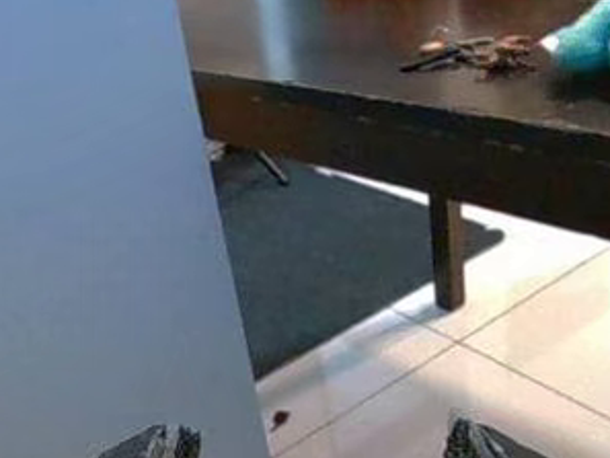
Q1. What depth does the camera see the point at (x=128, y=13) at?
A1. 24.5 inches

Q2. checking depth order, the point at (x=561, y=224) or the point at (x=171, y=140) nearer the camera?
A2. the point at (x=561, y=224)

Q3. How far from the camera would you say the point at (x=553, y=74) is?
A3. 22.9 inches

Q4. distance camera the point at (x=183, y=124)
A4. 26.7 inches

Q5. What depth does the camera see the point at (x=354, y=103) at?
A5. 24.4 inches

